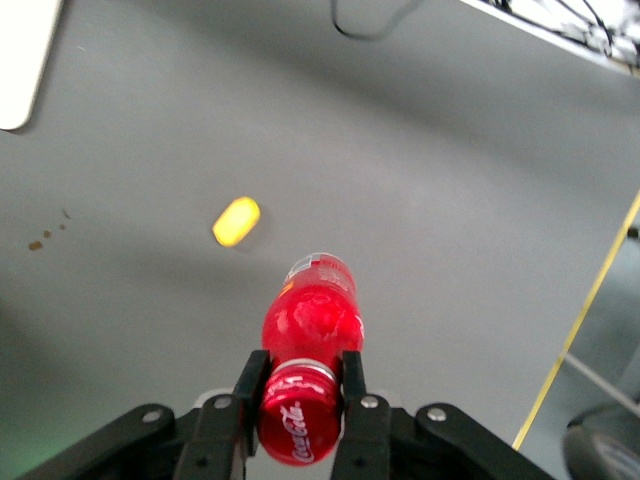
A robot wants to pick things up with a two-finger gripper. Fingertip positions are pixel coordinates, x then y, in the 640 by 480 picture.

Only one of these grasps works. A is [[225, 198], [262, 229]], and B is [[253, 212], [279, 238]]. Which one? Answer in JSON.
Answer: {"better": "A", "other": "finger_hits_object"}

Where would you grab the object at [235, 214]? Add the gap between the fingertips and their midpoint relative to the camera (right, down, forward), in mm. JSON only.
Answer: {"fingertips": [[222, 206], [254, 235]], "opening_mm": 67, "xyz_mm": [-136, -31, 608]}

